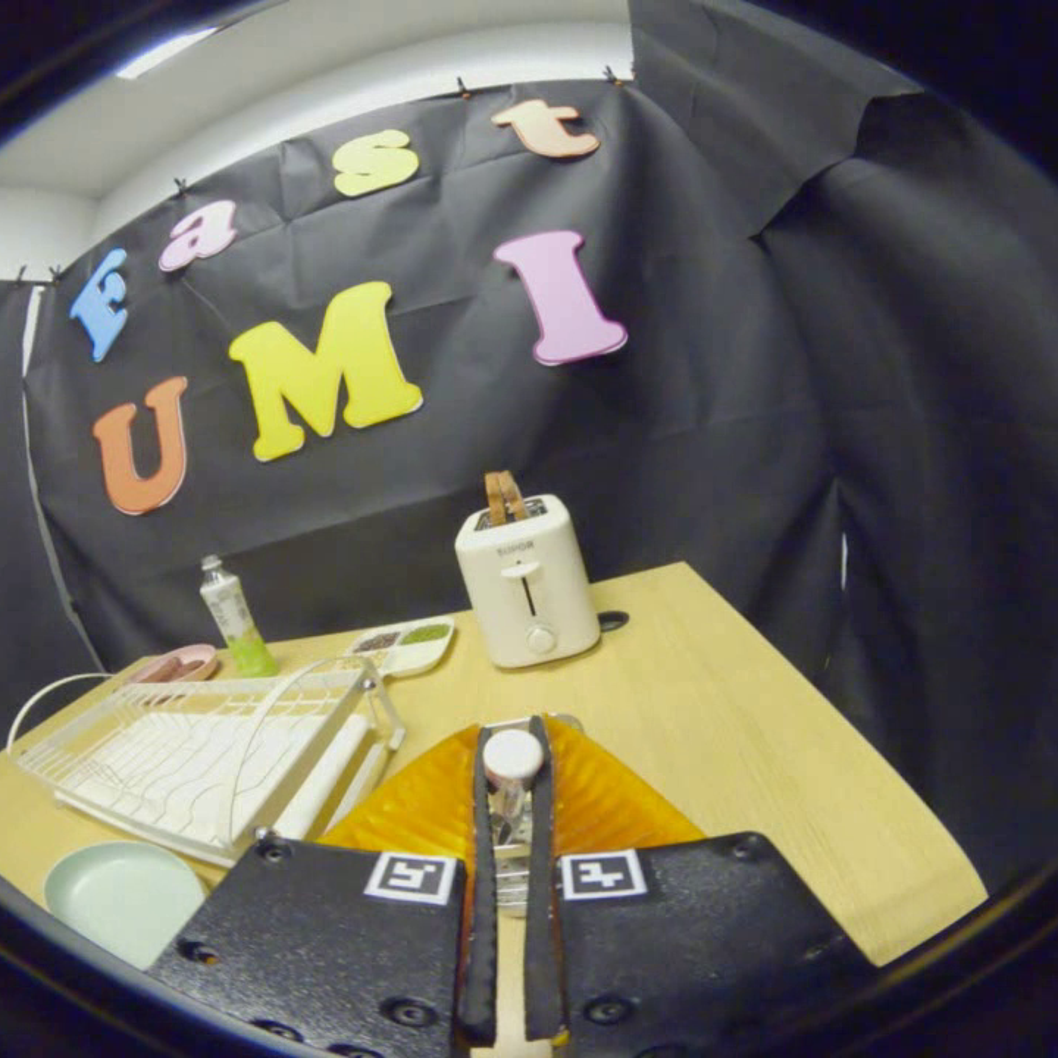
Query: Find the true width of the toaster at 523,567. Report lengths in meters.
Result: About 0.114 meters, judging by the image.
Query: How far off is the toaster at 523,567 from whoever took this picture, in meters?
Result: 0.441 meters from the camera.
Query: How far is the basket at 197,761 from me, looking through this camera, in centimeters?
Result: Around 33.6 centimeters.
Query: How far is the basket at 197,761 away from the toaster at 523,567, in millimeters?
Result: That's roughly 404 millimeters.
